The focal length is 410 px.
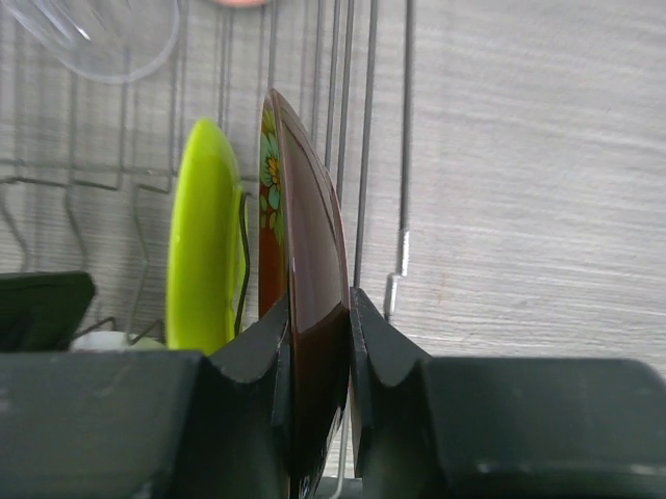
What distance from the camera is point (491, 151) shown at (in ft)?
1.00

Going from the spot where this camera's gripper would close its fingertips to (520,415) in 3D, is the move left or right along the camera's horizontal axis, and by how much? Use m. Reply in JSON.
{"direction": "right", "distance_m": 0.017}

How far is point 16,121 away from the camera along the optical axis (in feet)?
0.87

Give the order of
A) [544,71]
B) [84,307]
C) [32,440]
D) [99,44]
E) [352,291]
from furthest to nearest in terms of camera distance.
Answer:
1. [544,71]
2. [99,44]
3. [84,307]
4. [352,291]
5. [32,440]

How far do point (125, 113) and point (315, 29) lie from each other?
0.467 ft

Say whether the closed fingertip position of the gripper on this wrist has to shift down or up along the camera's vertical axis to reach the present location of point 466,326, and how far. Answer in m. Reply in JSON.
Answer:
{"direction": "down", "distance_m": 0.041}

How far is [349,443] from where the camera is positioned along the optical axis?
0.998ft

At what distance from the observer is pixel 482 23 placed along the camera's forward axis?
296 millimetres

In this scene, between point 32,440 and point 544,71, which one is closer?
point 32,440

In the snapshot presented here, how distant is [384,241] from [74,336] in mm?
199

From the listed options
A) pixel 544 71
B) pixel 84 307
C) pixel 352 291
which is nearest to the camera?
pixel 352 291

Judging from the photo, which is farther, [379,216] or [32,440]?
[379,216]

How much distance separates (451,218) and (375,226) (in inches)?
2.28

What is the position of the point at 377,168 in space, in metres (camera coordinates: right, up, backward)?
(0.031, 0.058, -0.294)

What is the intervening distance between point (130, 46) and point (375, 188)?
19.1cm

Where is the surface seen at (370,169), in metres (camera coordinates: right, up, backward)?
(0.026, 0.057, -0.294)

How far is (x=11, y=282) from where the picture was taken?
0.427 ft

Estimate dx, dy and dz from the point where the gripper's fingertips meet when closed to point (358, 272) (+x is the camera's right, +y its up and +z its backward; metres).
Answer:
(0.020, 0.001, -0.147)

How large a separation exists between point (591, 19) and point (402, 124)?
169mm

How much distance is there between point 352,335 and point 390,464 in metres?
0.04

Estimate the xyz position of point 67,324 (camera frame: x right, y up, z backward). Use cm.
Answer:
(-10.8, -3.1, -16.3)

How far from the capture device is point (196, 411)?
0.04m

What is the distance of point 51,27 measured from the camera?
26.3 cm

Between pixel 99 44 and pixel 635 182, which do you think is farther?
pixel 635 182

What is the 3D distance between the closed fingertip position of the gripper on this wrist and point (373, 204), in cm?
15.8

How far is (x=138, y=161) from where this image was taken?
27.5cm

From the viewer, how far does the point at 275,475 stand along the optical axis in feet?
0.24
